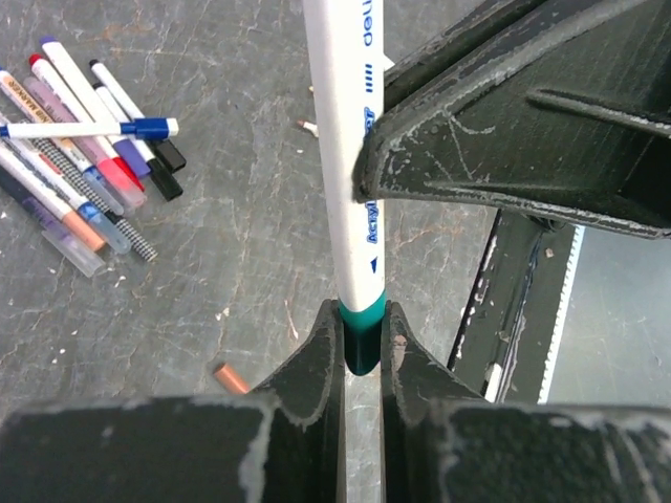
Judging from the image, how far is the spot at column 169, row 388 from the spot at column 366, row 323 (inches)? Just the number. 10.5
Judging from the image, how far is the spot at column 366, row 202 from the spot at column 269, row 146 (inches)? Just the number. 13.3
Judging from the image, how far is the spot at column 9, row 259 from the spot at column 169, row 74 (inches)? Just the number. 7.4
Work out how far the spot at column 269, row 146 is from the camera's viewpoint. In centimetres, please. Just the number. 41.5
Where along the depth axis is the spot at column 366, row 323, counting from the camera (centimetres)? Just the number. 11.6
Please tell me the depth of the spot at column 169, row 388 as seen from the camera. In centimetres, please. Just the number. 33.7
